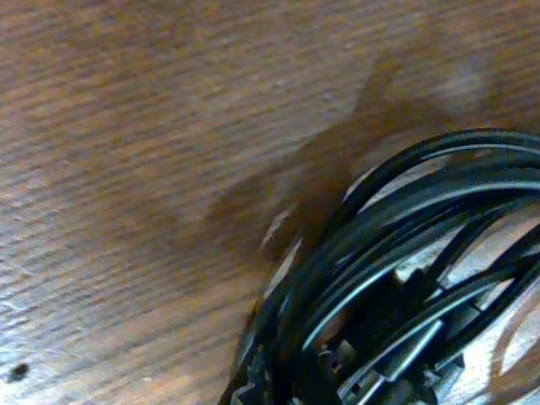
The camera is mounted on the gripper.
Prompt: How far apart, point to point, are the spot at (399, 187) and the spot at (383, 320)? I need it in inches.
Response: ~1.1 inches

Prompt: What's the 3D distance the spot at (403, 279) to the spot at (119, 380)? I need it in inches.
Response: ~2.4 inches

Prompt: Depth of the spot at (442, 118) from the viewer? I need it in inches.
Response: ~3.6 inches

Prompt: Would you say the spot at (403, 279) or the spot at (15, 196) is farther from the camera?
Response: The spot at (403, 279)

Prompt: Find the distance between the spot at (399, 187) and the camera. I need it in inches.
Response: ~3.6 inches

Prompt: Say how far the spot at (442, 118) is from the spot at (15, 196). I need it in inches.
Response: ~3.0 inches

